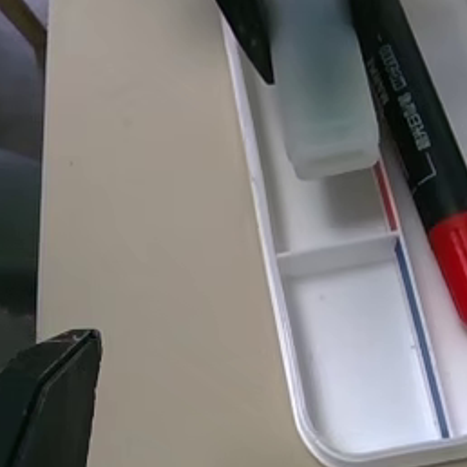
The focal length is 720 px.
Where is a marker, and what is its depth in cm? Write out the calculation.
Position in the image: (455, 223)
Endpoints: (407, 173), (461, 152)
Size in pixels = sqrt((461 - 407)^2 + (173 - 152)^2) = 58 px
Real size ≈ 1.7 cm
Distance = focal length * real size / size in pixels = 720 * 1.7 / 58 = 21.1 cm
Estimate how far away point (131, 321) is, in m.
0.218
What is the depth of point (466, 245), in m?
0.199
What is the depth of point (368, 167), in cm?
20.1
